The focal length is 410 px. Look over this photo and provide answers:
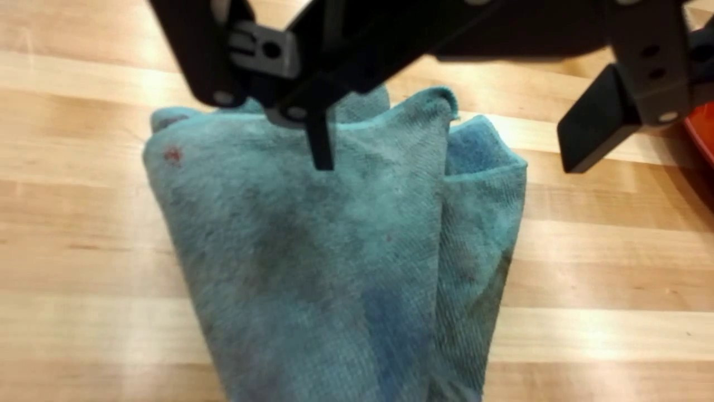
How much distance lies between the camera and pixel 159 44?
0.220m

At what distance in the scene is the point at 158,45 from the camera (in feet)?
0.718

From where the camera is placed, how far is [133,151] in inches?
7.77

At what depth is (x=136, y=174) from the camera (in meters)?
0.193
